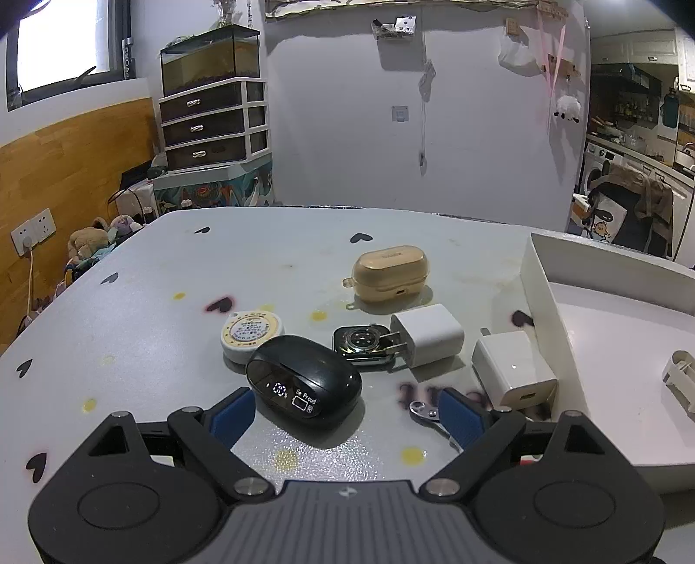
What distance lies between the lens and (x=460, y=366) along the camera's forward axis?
22.3 cm

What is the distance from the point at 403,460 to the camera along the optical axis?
0.556 feet

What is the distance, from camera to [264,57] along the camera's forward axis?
0.81 meters

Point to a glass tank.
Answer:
(210, 58)

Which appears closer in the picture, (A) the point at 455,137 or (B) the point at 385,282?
(B) the point at 385,282

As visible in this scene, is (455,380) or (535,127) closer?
(455,380)

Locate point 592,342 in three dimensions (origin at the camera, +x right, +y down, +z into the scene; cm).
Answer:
(22.0, 2.3, 22.9)

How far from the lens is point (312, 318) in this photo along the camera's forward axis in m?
0.27

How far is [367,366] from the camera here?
22.8cm

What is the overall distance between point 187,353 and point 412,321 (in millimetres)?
180

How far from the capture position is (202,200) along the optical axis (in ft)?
2.86

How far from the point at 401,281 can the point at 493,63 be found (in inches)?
37.46

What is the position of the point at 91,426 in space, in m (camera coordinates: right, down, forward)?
(-0.194, 0.084, 0.180)

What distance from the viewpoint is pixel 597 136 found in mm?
1798

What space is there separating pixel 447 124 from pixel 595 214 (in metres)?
0.62

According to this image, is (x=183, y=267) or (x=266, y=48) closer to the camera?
(x=183, y=267)

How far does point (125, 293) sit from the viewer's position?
32.3 cm

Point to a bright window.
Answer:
(61, 47)

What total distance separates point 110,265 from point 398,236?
419 millimetres
